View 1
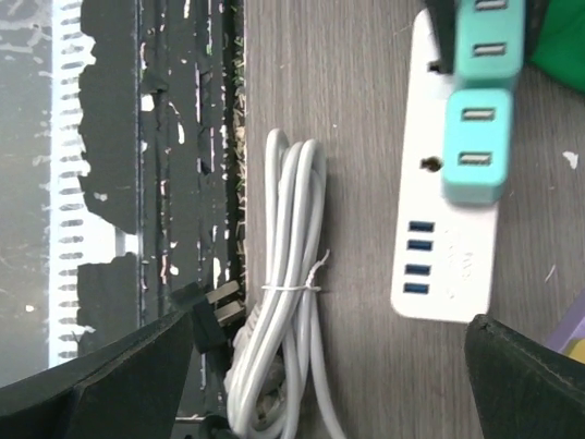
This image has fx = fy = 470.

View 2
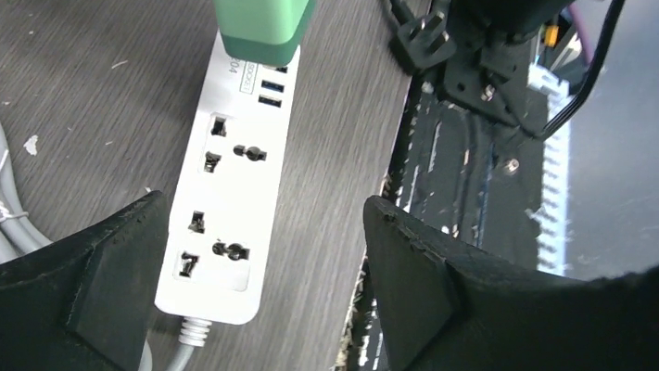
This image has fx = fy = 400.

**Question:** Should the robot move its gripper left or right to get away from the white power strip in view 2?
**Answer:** Right.

